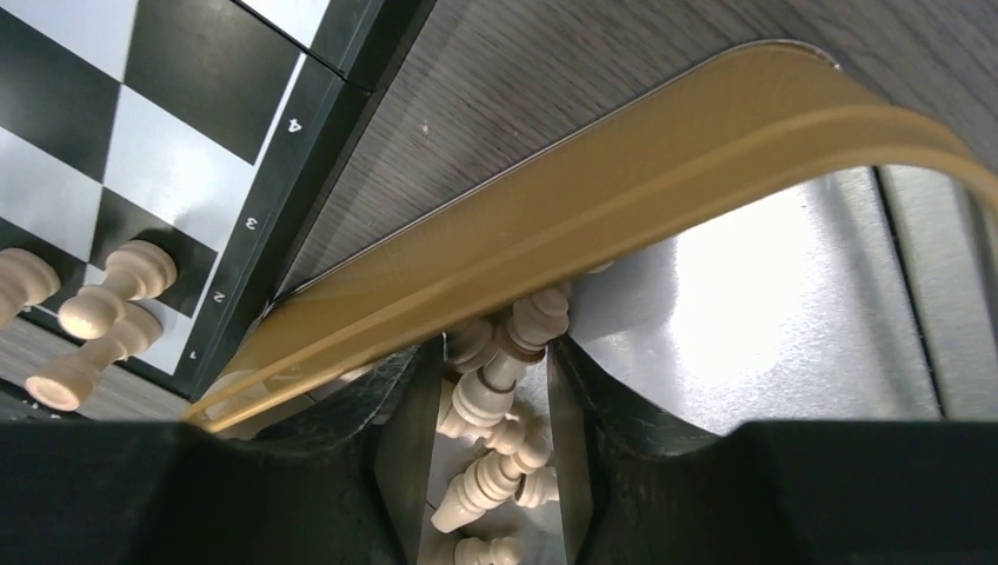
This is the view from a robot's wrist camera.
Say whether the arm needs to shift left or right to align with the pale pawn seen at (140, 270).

left

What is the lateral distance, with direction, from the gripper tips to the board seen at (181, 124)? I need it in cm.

7.0 cm left

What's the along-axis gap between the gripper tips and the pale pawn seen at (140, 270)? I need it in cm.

roughly 0.5 cm

